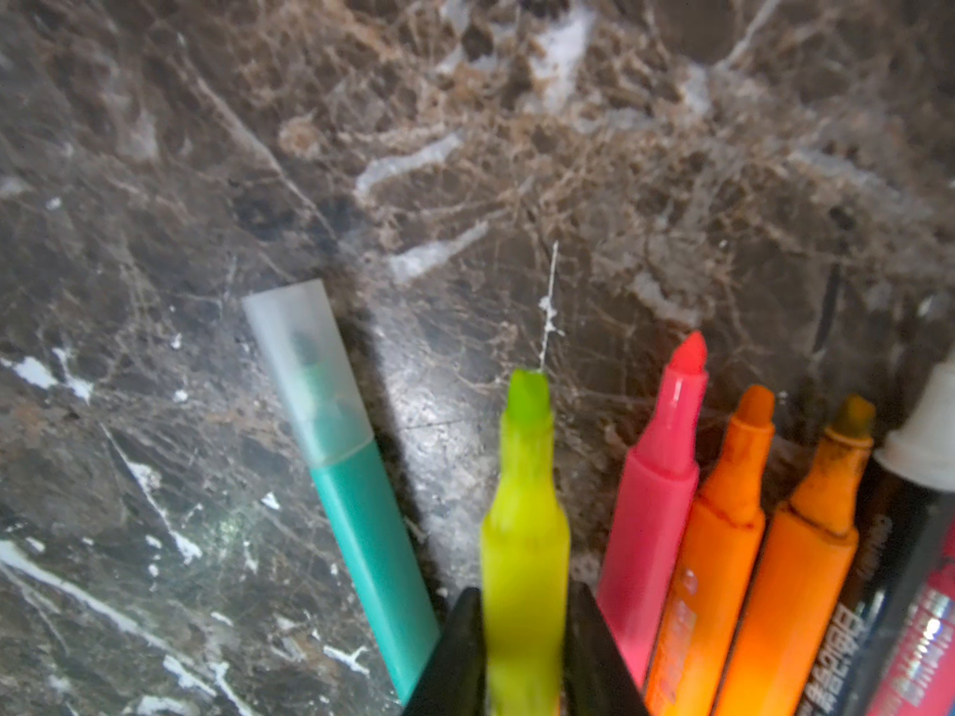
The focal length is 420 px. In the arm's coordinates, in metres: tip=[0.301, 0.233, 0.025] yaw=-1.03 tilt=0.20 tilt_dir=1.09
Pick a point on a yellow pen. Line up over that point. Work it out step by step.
Yellow pen: at (527, 557)
Going straight down, the gripper lands at: (525, 609)
Offset right in the picture ≈ 0.002 m
Offset up in the picture ≈ 0.025 m
Picture right, in the arm's axes = (cos(yaw), sin(yaw)) = (cos(-1.03), sin(-1.03)) = (0.515, -0.857)
Picture up, in the arm's axes = (-sin(yaw), cos(yaw)) = (0.857, 0.515)
Move = offset right × picture right + offset up × picture up = 0.002 × (0.515, -0.857) + 0.025 × (0.857, 0.515) = (0.022, 0.011) m
Target = tip + move = (0.301, 0.233) + (0.022, 0.011) = (0.323, 0.244) m
Distance to move = √(0.022² + 0.011²) = 0.025 m
Lined up before the move (within 0.02 m)? 0.025 ≥ 0.02, so no
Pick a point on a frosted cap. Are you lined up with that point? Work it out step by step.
Frosted cap: at (291, 317)
Going straight down, the gripper lands at: (525, 609)
Offset right in the picture ≈ -0.051 m
Offset up in the picture ≈ 0.060 m
Picture right, in the arm's axes = (cos(yaw), sin(yaw)) = (cos(-1.03), sin(-1.03)) = (0.515, -0.857)
Picture up, in the arm's axes = (-sin(yaw), cos(yaw)) = (0.857, 0.515)
Move = offset right × picture right + offset up × picture up = -0.051 × (0.515, -0.857) + 0.060 × (0.857, 0.515) = (0.025, 0.075) m
Target = tip + move = (0.301, 0.233) + (0.025, 0.075) = (0.326, 0.308) m
Distance to move = √(0.025² + 0.075²) = 0.079 m
Lined up (within 0.02 m)? 0.079 ≥ 0.02, so no
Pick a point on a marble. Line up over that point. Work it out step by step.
Marble: at (821, 182)
Going straight down, the gripper lands at: (525, 609)
Offset right in the picture ≈ 0.053 m
Offset up in the picture ≈ 0.085 m
Picture right, in the arm's axes = (cos(yaw), sin(yaw)) = (cos(-1.03), sin(-1.03)) = (0.515, -0.857)
Picture up, in the arm's axes = (-sin(yaw), cos(yaw)) = (0.857, 0.515)
Move = offset right × picture right + offset up × picture up = 0.053 × (0.515, -0.857) + 0.085 × (0.857, 0.515) = (0.100, -0.002) m
Target = tip + move = (0.301, 0.233) + (0.100, -0.002) = (0.401, 0.231) m
Distance to move = √(0.100² + (-0.002)²) = 0.100 m
Lined up before the move (within 0.02 m)? 0.100 ≥ 0.02, so no
